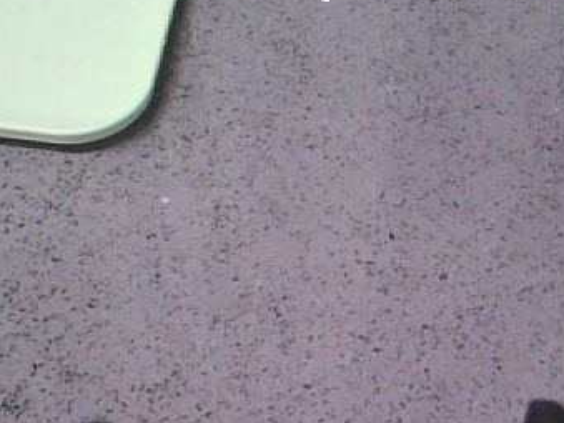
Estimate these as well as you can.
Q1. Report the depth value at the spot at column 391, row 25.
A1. Approx. 40.5 centimetres

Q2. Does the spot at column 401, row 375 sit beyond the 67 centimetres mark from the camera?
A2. No

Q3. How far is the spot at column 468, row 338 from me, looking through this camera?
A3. Approx. 30.8 centimetres

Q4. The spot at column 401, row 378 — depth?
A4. Approx. 29.7 centimetres

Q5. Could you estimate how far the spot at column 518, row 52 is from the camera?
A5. Approx. 39.8 centimetres

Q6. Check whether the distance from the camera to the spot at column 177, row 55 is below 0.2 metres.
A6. No

